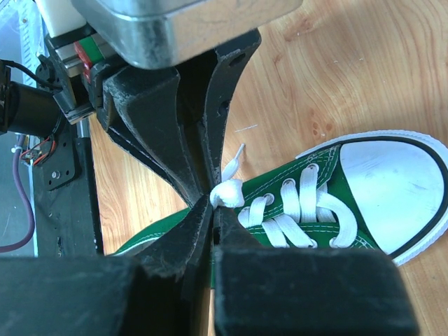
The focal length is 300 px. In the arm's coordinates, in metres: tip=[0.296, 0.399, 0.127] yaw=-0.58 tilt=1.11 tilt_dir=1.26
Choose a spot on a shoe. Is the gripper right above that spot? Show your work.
Shoe: at (367, 192)
Where the gripper would land: (258, 205)
Gap right in the image ≈ 0.065 m
Gap up in the image ≈ 0.007 m
Image right, in the arm's axes = (cos(yaw), sin(yaw)) = (cos(-0.58), sin(-0.58)) = (0.836, -0.548)
Image up, in the arm's axes = (-sin(yaw), cos(yaw)) = (0.548, 0.836)
Move = gap right × image right + gap up × image up = 0.065 × (0.836, -0.548) + 0.007 × (0.548, 0.836) = (0.058, -0.030) m
Goal = tip + move = (0.296, 0.399) + (0.058, -0.030) = (0.354, 0.369) m
Length of the move = √(0.058² + (-0.030)²) = 0.065 m
Lined up (within 0.02 m)? 0.065 ≥ 0.02, so no
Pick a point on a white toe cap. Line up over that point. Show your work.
White toe cap: at (394, 175)
Where the gripper would land: (258, 205)
Gap right in the image ≈ 0.080 m
Gap up in the image ≈ 0.017 m
Image right, in the arm's axes = (cos(yaw), sin(yaw)) = (cos(-0.58), sin(-0.58)) = (0.836, -0.548)
Image up, in the arm's axes = (-sin(yaw), cos(yaw)) = (0.548, 0.836)
Move = gap right × image right + gap up × image up = 0.080 × (0.836, -0.548) + 0.017 × (0.548, 0.836) = (0.076, -0.030) m
Goal = tip + move = (0.296, 0.399) + (0.076, -0.030) = (0.372, 0.369) m
Length of the move = √(0.076² + (-0.030)²) = 0.082 m
Lined up to begin with (within 0.02 m)? 0.082 ≥ 0.02, so no
